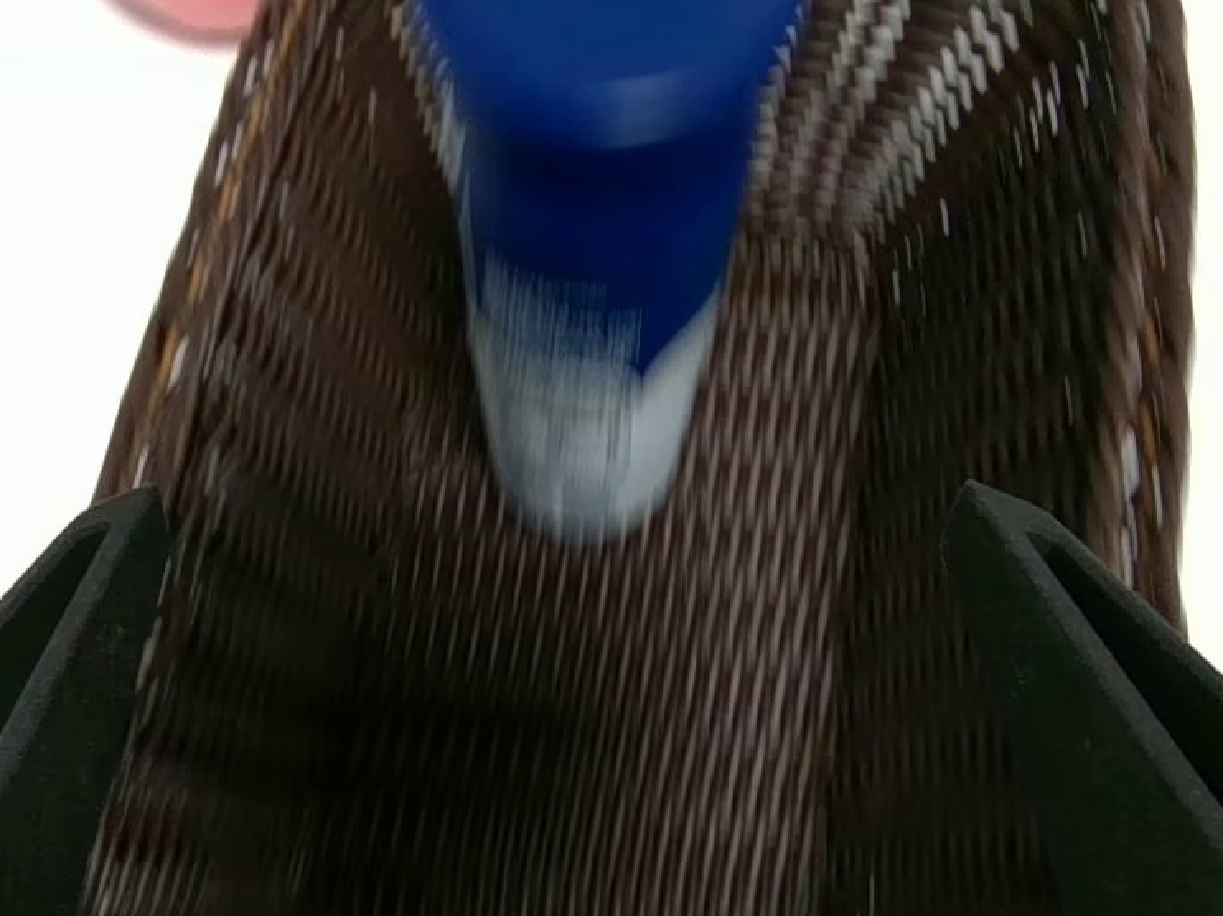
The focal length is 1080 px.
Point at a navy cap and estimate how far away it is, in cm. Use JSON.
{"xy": [602, 58], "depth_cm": 14.6}
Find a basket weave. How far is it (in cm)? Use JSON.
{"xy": [564, 860], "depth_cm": 28.2}
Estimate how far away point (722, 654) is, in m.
0.299
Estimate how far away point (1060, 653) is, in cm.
10.3
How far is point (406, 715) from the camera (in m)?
0.296
